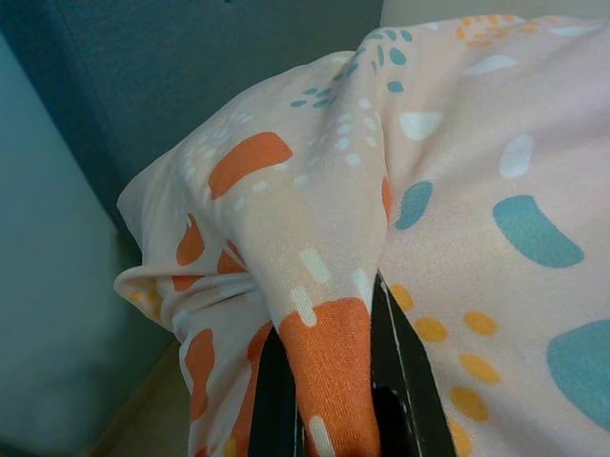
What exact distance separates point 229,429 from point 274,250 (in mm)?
62

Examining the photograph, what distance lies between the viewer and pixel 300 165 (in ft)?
0.344

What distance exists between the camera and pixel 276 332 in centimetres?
7.6

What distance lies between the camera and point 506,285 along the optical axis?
0.324 ft

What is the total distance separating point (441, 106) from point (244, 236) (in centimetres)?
9.7

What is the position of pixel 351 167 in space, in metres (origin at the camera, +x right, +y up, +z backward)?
(0.011, 0.015, -0.099)

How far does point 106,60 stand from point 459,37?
0.295 meters

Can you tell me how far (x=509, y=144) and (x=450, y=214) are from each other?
0.035 m

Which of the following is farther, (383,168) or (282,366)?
(383,168)

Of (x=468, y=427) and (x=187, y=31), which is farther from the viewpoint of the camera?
(x=187, y=31)

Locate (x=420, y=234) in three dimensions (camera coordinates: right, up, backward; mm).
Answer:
(31, -2, -108)

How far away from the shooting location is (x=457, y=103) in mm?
141

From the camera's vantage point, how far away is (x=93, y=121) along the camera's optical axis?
35.8 cm

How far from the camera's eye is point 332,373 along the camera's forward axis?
0.065m

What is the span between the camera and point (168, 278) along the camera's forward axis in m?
0.190

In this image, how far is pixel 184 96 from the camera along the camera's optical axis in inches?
16.46

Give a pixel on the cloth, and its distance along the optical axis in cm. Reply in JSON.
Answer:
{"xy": [324, 314], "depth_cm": 7.0}

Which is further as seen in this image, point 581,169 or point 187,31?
point 187,31
